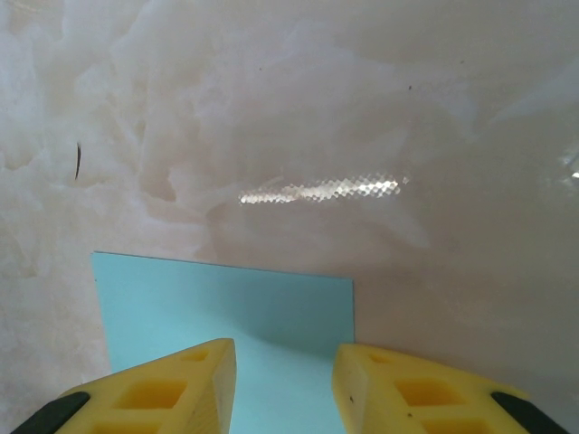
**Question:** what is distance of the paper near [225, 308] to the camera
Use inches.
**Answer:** About 4.1 inches from the camera.

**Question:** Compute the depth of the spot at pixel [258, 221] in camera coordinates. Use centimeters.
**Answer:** Around 9.4 centimeters.

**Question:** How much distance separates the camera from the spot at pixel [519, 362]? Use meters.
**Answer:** Around 0.074 meters.

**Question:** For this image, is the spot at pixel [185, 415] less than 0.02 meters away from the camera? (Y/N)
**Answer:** N

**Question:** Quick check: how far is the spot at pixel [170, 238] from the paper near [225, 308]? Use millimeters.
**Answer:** Around 27 millimeters.

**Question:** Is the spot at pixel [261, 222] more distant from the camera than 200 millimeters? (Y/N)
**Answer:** N

